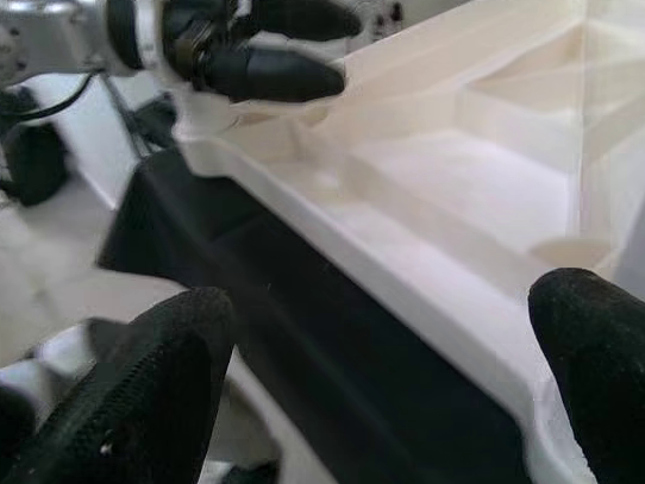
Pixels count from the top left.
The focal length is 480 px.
Determine whether the surface at (250, 243) or the surface at (573, 339) is closer to the camera.
surface at (573, 339)
distance from camera to the surface at (438, 167)? Measure in mm. Leave out the unit.
305
Report the depth value at the surface at (632, 432). Measure in mm. Leave out the unit.
68
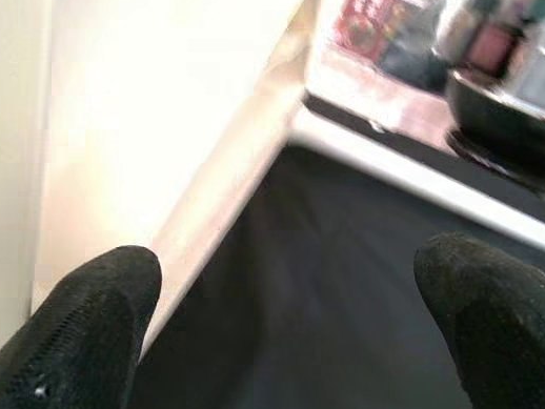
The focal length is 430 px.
Determine whether the surface at (266, 242) or the surface at (128, 374) is closer to the camera.
surface at (128, 374)
distance from camera to the surface at (498, 285)? Measure in mm. Leave out the unit.
74
Report the depth value at the surface at (216, 405). Measure in mm. Leave out the unit.
170
